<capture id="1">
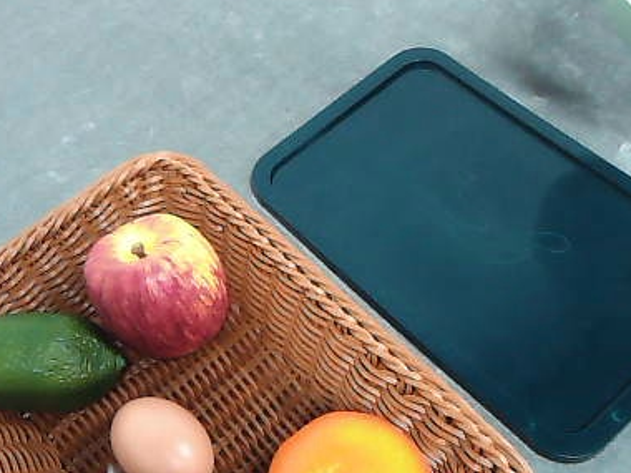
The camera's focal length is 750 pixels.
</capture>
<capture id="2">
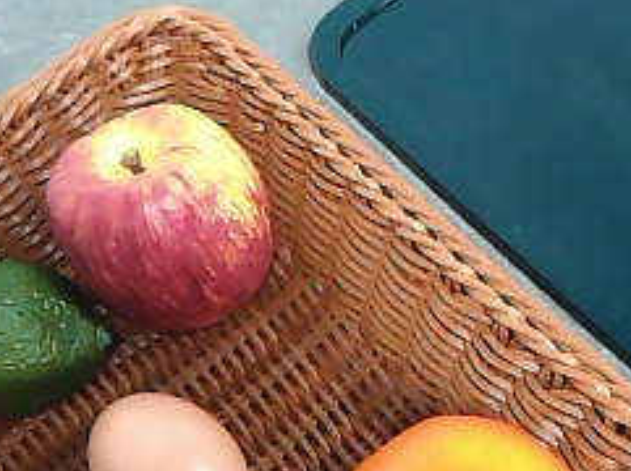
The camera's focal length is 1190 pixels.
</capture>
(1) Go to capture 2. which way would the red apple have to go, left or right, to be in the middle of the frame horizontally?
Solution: Right.
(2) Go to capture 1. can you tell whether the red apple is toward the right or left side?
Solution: Left.
